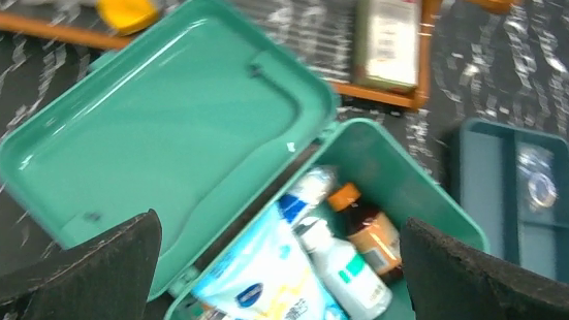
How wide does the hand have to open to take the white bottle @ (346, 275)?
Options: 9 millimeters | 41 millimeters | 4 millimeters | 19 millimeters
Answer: 41 millimeters
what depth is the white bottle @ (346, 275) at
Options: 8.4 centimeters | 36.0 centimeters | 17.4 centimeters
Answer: 36.0 centimeters
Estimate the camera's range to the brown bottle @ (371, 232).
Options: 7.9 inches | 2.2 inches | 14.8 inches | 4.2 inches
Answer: 14.8 inches
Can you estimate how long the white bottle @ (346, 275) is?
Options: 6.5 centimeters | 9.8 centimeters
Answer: 9.8 centimeters
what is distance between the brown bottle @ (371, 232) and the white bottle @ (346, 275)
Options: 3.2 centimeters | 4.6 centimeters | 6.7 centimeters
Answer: 4.6 centimeters
